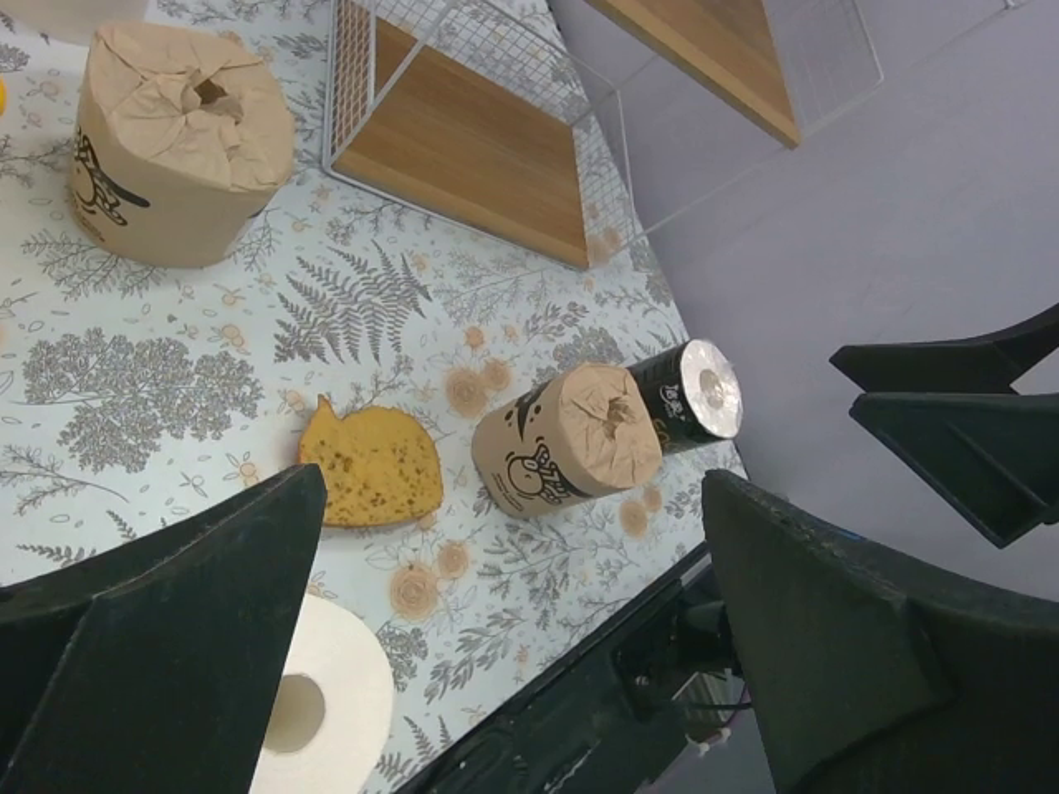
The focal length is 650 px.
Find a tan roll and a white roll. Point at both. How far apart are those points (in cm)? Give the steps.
Tan roll: pixel (575, 442), depth: about 46.5 cm
White roll: pixel (328, 727), depth: about 31.0 cm
Gap in the image plane: about 18.4 cm
Depth gap = 46.5 - 31.0 = 15.5 cm
Straight-line distance = sqrt(gap in the image plane^2 + depth gap^2) = sqrt(18.4^2 + 15.5^2) = 24.1 cm
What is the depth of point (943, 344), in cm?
35.2
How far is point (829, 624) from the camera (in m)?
0.089
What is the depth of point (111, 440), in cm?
37.5
